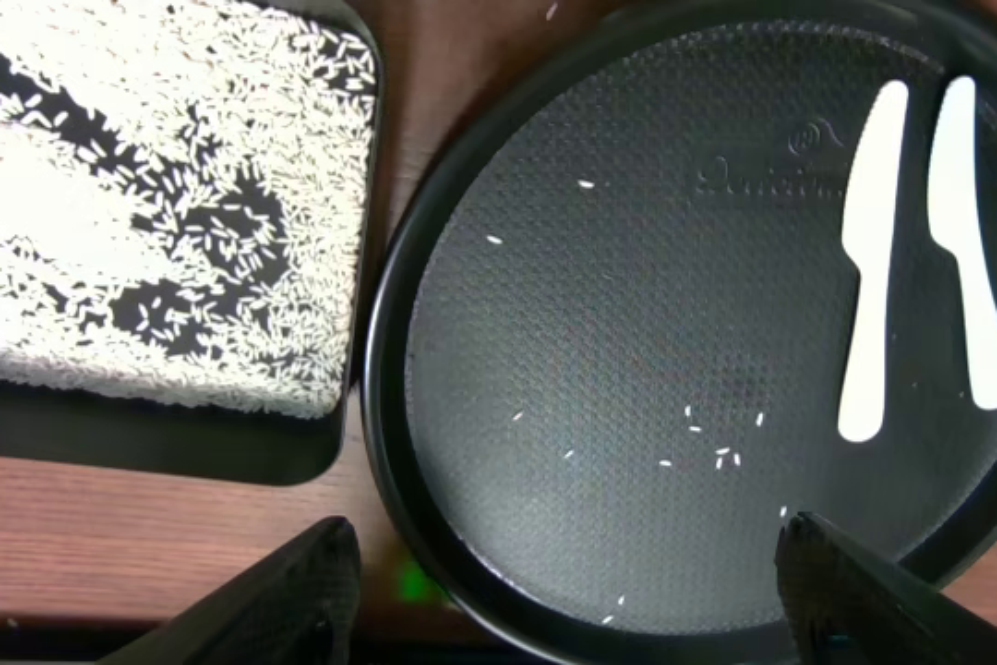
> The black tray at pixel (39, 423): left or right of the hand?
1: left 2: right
1
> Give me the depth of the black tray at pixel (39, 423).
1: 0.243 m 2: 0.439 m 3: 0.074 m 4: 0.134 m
1
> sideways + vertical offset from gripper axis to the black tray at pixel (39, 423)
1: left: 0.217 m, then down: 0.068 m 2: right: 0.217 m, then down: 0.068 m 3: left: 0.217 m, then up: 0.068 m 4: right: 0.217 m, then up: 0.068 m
1
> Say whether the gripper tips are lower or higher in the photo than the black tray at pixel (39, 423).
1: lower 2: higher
1
